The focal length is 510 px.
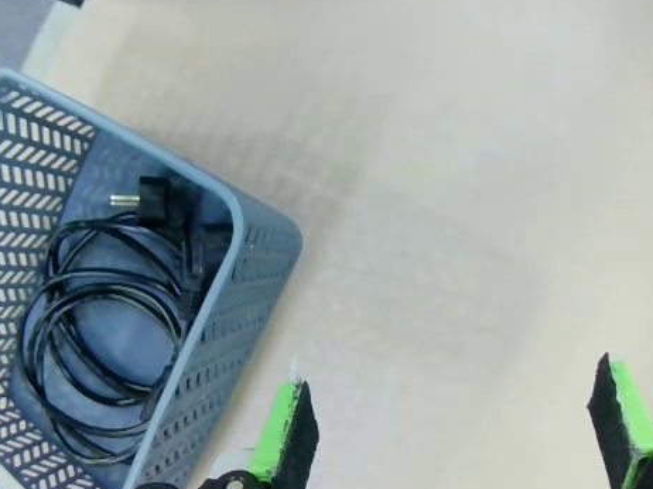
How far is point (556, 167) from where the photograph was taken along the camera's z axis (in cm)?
31.0

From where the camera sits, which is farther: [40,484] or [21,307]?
[21,307]

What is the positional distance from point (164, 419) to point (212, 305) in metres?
0.067

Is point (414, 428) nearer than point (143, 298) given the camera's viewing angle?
Yes

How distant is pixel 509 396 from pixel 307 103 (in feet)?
0.802

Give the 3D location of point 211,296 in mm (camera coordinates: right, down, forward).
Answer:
(-53, 24, 230)

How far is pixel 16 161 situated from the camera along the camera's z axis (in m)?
0.326

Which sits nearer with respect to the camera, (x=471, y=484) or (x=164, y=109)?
(x=471, y=484)

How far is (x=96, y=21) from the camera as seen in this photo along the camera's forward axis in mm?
402

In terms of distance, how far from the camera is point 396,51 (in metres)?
0.337

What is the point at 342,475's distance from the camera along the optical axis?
0.343 metres

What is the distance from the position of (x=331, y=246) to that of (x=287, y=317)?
5.8cm

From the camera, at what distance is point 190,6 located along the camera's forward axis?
37.7 centimetres

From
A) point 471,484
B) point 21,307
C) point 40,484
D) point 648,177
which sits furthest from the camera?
point 21,307

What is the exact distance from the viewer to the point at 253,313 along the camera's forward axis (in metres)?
0.309

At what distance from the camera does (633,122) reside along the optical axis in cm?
29.6

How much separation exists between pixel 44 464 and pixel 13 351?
110 mm

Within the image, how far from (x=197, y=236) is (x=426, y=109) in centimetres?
18.4

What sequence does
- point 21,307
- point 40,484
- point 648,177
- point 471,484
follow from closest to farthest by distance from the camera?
1. point 648,177
2. point 471,484
3. point 40,484
4. point 21,307

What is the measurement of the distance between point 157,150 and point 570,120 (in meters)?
0.257

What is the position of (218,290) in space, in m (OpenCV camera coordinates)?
(-0.049, 0.021, 0.229)

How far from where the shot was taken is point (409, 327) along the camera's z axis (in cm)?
33.4

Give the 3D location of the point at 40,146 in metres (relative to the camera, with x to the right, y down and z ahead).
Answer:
(-0.216, -0.073, 0.340)
